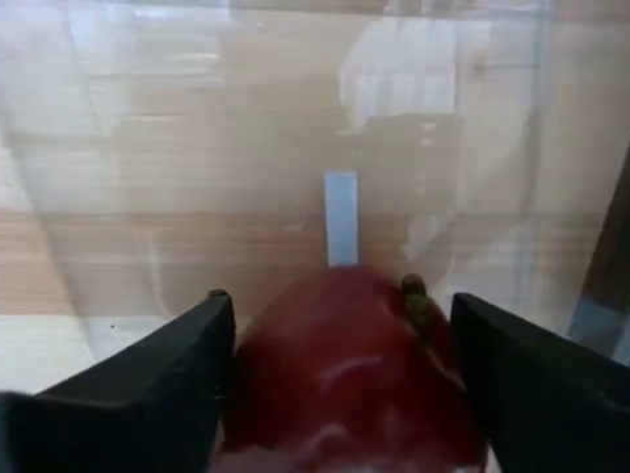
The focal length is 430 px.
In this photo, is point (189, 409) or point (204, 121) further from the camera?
point (204, 121)

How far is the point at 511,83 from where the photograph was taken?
0.118 metres

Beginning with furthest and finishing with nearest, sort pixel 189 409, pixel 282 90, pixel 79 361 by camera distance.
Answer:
pixel 79 361
pixel 282 90
pixel 189 409

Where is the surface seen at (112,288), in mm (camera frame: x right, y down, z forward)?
(-64, 16, 131)

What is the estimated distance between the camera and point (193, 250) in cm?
12.8

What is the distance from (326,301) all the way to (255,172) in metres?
0.043

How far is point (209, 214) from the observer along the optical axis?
0.124m

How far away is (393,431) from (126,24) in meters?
0.111

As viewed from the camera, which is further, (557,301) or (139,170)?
(557,301)

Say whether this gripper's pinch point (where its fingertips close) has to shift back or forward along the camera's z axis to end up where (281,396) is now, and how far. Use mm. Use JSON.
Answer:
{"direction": "back", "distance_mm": 23}

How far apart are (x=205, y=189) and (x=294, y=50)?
45 millimetres

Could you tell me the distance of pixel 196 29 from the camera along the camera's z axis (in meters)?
0.105

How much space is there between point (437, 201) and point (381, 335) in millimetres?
55

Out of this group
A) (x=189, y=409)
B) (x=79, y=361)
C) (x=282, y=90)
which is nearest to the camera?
(x=189, y=409)

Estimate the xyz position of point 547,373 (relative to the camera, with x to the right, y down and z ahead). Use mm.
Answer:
(38, 22, 69)

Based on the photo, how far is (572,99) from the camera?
0.121 meters

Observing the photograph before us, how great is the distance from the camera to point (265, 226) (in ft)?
0.419

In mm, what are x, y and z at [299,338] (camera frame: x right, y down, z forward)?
(-3, 22, 93)

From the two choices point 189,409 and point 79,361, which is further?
point 79,361

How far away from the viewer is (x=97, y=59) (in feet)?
0.346

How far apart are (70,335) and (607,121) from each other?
179mm

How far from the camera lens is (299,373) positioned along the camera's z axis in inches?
3.43

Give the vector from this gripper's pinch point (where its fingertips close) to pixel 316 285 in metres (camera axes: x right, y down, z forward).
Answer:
(-0.007, -0.007, 0.001)

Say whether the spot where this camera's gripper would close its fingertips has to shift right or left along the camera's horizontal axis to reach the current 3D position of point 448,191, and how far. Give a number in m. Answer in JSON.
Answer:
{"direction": "right", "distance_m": 0.032}

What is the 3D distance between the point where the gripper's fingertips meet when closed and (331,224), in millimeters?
31

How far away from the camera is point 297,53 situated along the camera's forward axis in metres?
0.110

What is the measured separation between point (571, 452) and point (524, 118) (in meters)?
0.090
